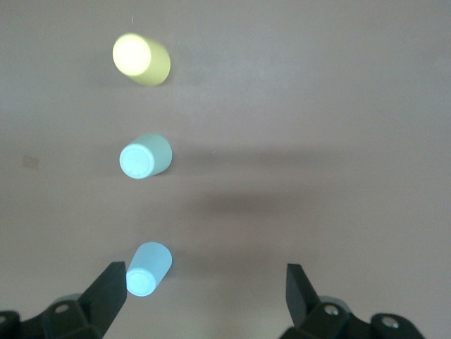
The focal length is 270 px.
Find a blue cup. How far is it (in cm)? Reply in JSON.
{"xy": [148, 268], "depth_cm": 46.8}
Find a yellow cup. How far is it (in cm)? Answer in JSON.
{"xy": [141, 60], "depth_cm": 39.2}
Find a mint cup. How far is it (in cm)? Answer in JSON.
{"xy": [144, 156], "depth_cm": 42.1}
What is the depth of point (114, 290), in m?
0.135
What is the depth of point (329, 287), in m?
0.557
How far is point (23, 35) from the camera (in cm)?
46.8
